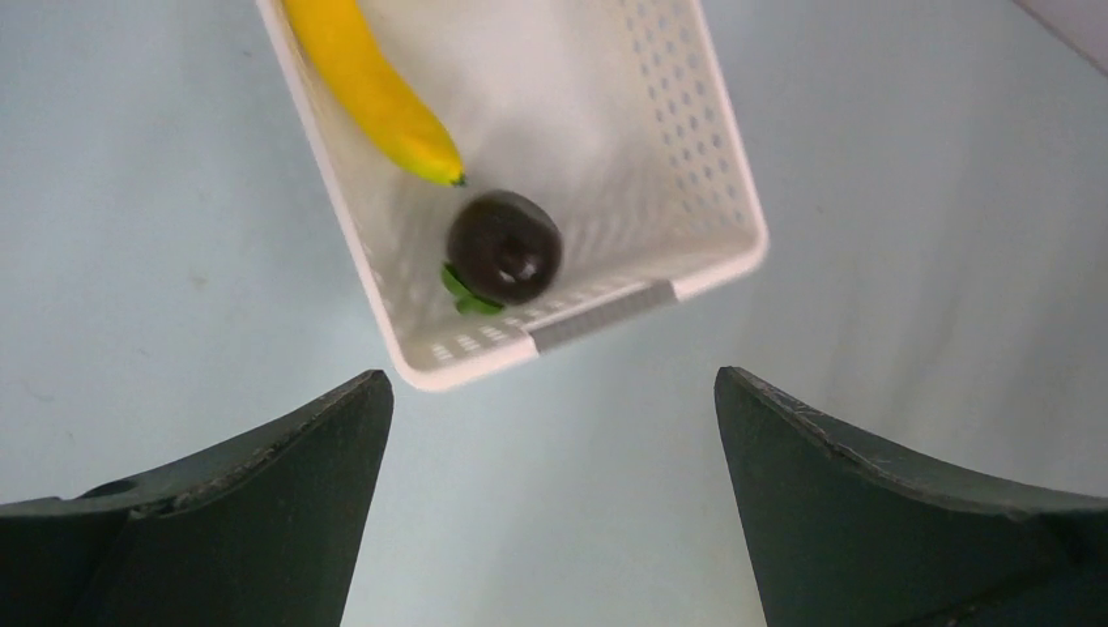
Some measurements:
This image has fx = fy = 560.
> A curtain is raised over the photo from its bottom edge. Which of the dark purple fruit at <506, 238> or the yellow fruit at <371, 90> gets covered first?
The dark purple fruit.
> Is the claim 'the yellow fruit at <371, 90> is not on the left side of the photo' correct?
No.
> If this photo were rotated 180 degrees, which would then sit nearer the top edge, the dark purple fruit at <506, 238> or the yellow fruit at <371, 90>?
The dark purple fruit.
